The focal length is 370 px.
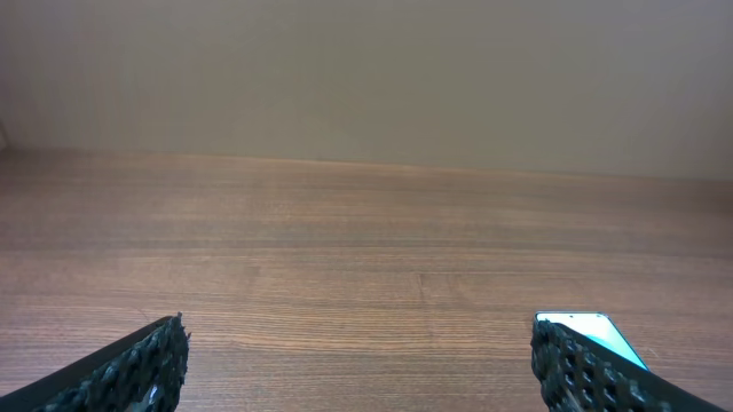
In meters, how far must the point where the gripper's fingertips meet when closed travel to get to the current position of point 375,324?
0.24

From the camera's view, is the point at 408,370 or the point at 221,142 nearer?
the point at 408,370

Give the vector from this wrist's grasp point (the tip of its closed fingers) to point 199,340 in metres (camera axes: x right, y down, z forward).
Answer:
(-0.134, 0.074, 0.202)

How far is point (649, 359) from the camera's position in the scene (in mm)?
311

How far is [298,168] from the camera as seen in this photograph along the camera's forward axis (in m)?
0.59

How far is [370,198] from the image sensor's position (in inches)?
20.58

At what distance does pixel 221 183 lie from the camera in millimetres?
531

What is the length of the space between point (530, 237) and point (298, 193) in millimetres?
311

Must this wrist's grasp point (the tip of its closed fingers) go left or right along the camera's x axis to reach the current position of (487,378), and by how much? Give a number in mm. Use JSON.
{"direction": "right", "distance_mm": 94}

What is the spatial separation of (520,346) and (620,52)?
0.49 meters

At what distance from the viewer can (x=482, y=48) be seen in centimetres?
54.5

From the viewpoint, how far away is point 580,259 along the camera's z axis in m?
0.43

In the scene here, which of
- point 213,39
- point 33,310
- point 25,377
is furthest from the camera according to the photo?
point 213,39

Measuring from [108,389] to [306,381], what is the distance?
226mm

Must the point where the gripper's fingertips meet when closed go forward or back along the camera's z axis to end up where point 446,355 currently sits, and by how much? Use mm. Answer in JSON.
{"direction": "forward", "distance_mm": 206}

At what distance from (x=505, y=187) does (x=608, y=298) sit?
247 mm

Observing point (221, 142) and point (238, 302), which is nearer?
point (238, 302)

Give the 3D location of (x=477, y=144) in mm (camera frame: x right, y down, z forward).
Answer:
(184, -105, 623)

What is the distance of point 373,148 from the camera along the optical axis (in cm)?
62.2

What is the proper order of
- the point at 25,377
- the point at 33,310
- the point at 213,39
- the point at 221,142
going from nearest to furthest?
the point at 25,377 → the point at 33,310 → the point at 213,39 → the point at 221,142

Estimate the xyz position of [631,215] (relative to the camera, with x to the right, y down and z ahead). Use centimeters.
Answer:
(38.2, 1.2, 53.2)

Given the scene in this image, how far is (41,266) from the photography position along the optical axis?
0.36m

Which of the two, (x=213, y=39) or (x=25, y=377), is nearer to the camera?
(x=25, y=377)

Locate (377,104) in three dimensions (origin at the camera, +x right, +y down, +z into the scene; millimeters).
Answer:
(16, -161, 584)

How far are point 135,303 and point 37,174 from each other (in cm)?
34.9

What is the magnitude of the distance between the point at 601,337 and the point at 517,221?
203 millimetres

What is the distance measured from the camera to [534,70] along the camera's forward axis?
563 mm
